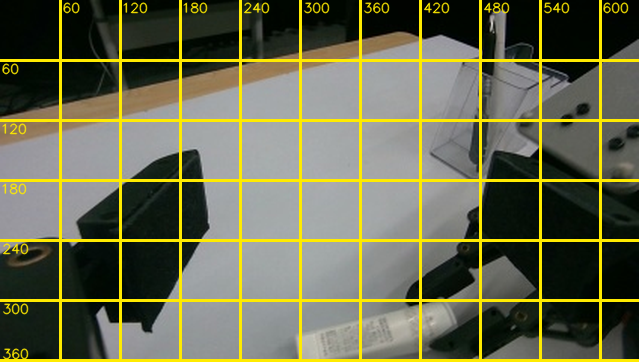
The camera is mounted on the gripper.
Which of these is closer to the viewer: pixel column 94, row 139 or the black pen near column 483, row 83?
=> The black pen near column 483, row 83
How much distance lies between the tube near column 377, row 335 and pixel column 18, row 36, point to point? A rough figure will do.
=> 1.94 m
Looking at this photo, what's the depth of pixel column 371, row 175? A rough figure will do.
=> 0.33 m
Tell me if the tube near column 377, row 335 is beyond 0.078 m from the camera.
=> Yes
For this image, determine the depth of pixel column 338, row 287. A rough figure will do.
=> 0.23 m
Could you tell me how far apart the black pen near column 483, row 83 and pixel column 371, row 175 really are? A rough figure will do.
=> 0.13 m
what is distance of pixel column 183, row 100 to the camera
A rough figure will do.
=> 0.43 m
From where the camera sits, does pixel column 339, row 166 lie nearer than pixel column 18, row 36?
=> Yes
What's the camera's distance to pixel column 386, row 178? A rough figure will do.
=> 0.33 m
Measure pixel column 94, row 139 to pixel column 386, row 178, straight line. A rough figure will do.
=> 0.30 m
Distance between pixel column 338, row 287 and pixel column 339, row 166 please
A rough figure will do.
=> 0.14 m
